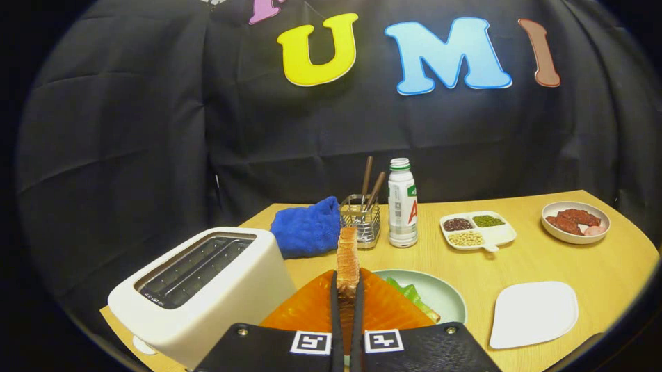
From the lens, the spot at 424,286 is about 28.6 cm away.
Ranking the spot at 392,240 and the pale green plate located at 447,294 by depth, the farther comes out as the spot at 392,240.
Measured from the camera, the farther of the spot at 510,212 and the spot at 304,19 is the spot at 304,19.
